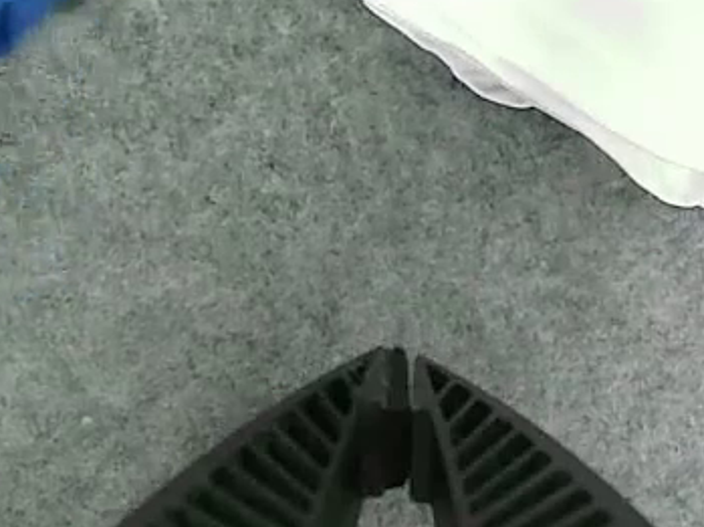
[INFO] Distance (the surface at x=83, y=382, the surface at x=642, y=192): 171 millimeters
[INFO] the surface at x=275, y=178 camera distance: 262 millimeters
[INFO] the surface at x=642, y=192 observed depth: 269 millimeters
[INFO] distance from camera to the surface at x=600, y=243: 269 millimeters
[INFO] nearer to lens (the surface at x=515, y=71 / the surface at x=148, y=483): The surface at x=515, y=71
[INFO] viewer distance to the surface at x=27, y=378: 266 millimeters
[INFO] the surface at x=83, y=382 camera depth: 267 millimeters
